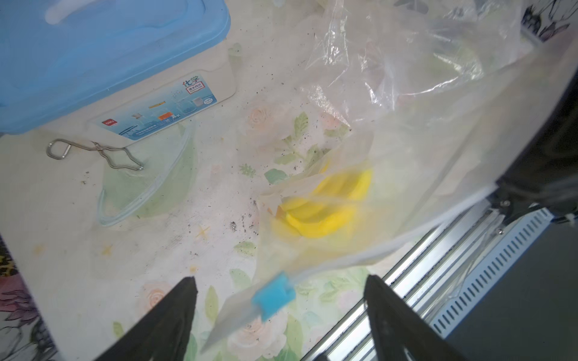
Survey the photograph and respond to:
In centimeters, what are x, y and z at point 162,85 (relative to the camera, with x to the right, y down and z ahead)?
(-18.5, -12.9, 31.2)

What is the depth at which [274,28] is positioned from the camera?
0.466 metres

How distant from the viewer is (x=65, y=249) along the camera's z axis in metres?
0.388

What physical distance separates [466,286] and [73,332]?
712mm

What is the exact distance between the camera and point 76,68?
0.253 meters

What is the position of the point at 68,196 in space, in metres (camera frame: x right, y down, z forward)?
(-0.429, 0.042, 0.405)

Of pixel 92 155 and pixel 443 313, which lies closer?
pixel 443 313

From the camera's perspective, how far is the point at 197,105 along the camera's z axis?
39.9 centimetres

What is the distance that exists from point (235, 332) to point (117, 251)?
0.865 ft

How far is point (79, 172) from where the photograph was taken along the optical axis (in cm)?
41.4

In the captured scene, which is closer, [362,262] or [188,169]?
[362,262]

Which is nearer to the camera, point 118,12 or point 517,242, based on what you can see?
point 118,12

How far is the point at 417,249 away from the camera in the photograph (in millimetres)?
379

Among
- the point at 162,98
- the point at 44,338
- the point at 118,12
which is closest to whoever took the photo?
the point at 118,12

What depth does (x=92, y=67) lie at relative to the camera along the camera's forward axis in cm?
25.3

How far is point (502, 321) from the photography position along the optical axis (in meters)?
0.355

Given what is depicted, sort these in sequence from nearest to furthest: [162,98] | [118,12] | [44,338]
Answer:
[118,12], [162,98], [44,338]

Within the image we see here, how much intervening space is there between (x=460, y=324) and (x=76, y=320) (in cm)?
68.5

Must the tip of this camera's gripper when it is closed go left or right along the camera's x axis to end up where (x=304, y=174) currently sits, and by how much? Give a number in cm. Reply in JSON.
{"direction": "right", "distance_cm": 4.2}

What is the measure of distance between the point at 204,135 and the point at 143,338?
401 mm

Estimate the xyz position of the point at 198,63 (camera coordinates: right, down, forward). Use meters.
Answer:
(-0.127, -0.156, 0.305)

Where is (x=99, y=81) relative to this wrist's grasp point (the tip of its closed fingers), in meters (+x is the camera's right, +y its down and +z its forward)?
(-0.228, -0.159, 0.156)

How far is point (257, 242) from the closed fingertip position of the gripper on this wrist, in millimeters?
302

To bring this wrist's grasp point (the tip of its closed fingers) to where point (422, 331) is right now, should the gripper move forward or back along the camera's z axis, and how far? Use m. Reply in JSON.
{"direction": "back", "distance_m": 0.032}

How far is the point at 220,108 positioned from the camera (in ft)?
1.422

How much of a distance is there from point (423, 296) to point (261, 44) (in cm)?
57.5

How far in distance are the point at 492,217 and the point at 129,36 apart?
65.7 cm
